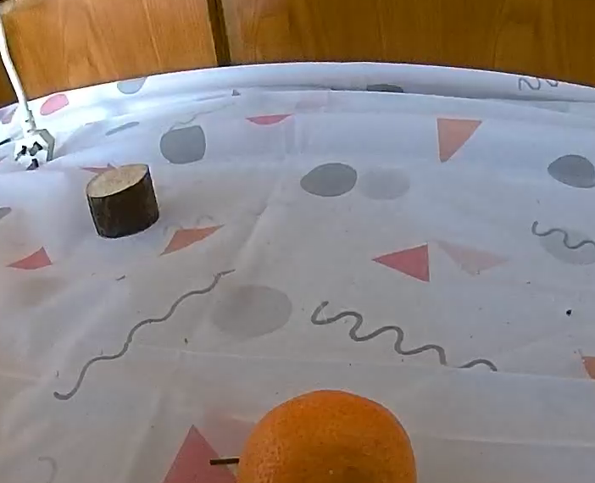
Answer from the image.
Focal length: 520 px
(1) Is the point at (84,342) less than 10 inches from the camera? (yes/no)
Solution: Yes.
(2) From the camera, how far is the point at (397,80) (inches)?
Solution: I'd say 16.7 inches.
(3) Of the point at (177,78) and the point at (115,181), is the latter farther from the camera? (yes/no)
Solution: No.
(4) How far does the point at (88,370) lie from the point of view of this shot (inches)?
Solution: I'd estimate 6.8 inches.
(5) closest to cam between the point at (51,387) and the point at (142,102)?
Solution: The point at (51,387) is in front.
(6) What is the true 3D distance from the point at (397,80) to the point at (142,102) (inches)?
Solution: Looks like 8.6 inches.
